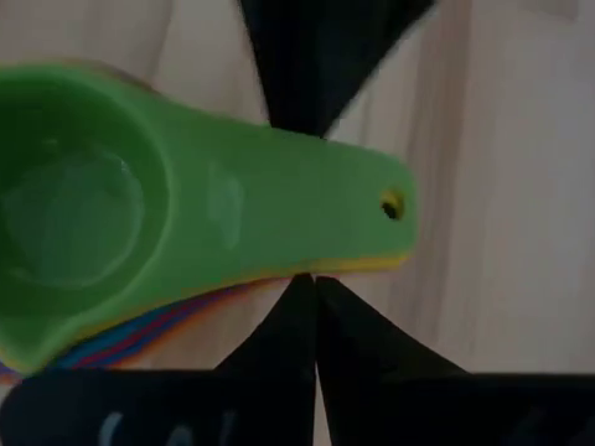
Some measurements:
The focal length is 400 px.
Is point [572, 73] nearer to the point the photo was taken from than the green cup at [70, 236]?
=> no
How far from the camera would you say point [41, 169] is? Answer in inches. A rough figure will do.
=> roughly 4 inches
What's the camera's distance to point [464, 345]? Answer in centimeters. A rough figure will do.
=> roughly 18 centimeters
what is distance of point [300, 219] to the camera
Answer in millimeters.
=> roughly 102 millimeters
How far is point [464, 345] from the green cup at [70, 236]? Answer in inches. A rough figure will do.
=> roughly 7 inches
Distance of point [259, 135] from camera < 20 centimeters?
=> yes
